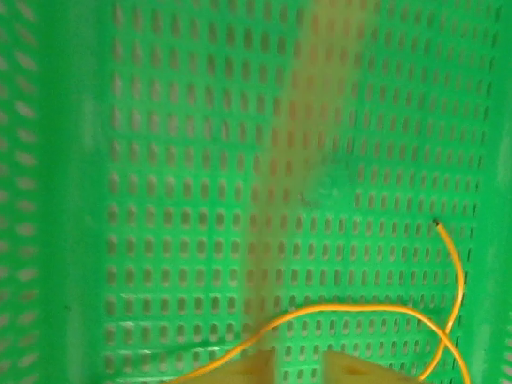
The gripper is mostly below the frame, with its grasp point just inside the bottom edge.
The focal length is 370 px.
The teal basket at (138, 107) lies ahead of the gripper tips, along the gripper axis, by 71 mm.
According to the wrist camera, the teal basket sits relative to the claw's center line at 54 mm up.
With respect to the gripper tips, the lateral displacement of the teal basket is 58 mm to the left.
